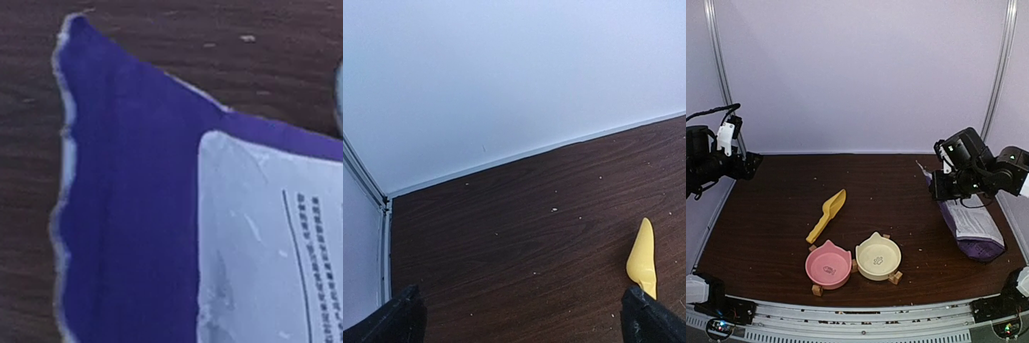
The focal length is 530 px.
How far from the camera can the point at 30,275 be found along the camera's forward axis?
338 millimetres

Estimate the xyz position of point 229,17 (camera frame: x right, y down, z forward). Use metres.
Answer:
(0.050, -0.129, 0.429)

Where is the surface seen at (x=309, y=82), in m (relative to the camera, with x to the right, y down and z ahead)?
(0.108, -0.070, 0.399)

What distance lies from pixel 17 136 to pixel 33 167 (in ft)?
0.101

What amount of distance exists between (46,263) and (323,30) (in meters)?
0.291

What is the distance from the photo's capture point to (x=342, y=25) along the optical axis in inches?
16.71

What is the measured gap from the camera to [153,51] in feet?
1.362

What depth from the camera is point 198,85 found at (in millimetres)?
399

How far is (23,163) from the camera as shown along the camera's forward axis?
0.376 m

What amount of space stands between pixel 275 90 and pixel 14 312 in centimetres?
25.0

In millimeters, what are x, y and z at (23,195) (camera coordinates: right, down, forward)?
(-105, 16, 364)

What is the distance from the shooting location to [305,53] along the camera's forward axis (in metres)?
0.411

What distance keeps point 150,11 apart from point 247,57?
9.3cm

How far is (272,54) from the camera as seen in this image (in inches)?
16.19

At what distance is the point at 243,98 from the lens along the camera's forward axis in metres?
0.393

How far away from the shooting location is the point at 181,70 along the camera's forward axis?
0.406 meters
